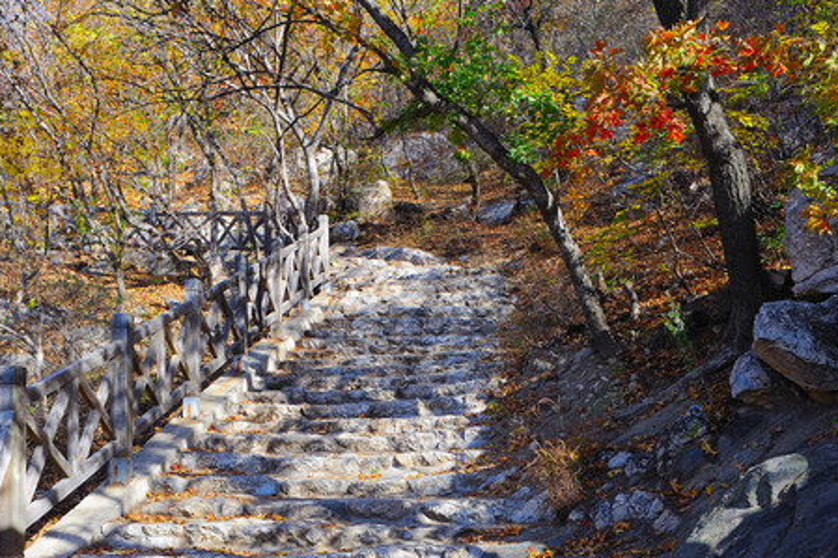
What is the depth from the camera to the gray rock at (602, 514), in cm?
426.6
